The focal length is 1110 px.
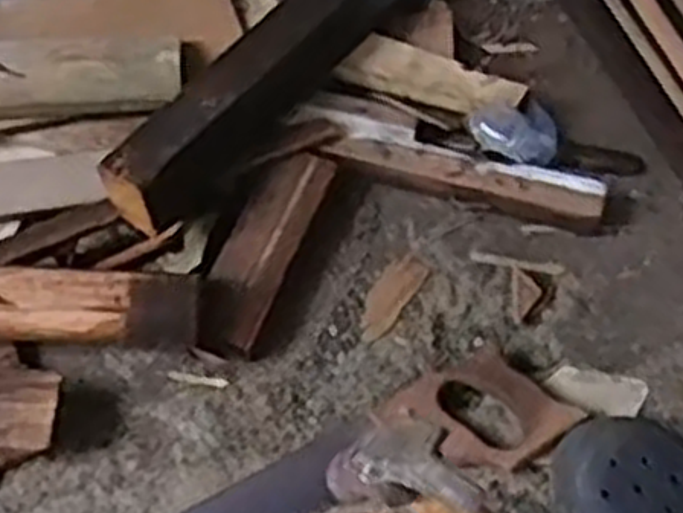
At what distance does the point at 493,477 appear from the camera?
850 millimetres

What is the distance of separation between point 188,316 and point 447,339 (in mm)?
216

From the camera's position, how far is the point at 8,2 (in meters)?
0.987

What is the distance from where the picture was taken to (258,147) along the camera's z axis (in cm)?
96.8

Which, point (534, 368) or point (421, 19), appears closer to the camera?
point (534, 368)

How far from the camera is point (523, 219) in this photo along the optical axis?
0.928 m

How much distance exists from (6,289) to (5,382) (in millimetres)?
70

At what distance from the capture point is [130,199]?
2.792 feet

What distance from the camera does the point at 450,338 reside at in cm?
92.0

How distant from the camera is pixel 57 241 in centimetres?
91.5

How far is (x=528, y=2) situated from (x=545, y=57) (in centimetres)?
5.9

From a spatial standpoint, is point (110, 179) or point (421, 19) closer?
point (110, 179)

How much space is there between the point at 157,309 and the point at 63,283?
0.255 feet

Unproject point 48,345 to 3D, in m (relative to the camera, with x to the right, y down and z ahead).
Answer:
(-0.233, 0.071, 0.911)

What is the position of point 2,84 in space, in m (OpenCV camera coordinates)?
(-0.274, -0.139, 0.920)

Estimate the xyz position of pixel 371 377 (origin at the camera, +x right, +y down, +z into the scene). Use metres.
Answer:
(0.024, 0.097, 0.897)

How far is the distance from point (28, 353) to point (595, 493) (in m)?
0.455

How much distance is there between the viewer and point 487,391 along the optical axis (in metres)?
0.868

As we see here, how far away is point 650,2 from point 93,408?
0.595 m

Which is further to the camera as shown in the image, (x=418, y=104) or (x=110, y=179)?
(x=418, y=104)

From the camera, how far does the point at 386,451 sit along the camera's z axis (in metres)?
0.423
